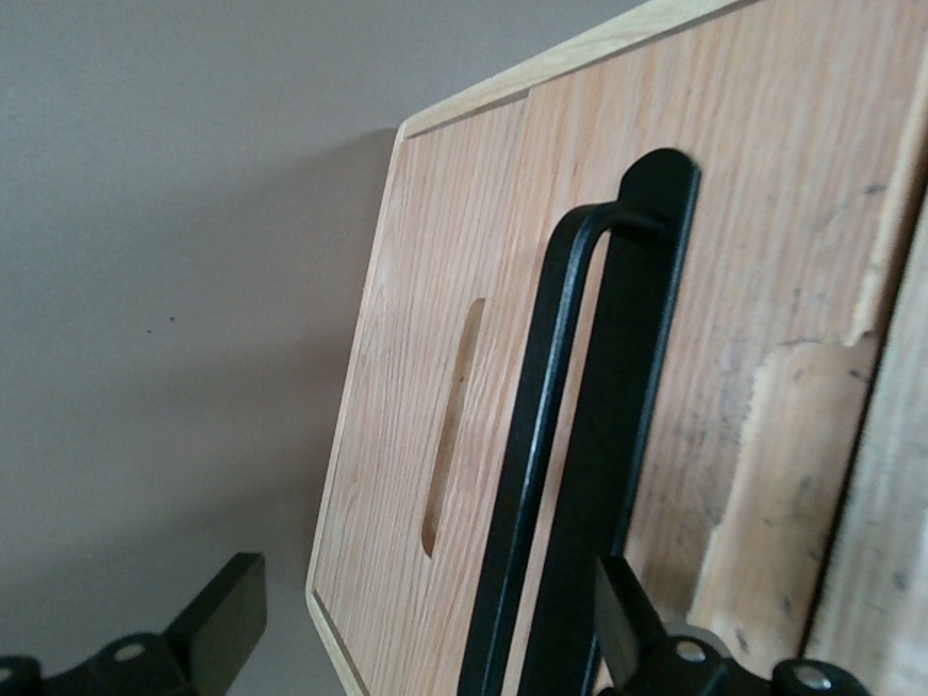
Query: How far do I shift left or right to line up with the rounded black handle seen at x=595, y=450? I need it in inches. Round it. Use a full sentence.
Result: Lining my fingers up with the rounded black handle seen at x=595, y=450 takes a sideways move of 2 in right.
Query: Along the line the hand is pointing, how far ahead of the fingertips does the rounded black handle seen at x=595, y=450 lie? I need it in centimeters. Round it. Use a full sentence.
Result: Along where the gripper points, the separation between its tips and the rounded black handle seen at x=595, y=450 is 1 cm.
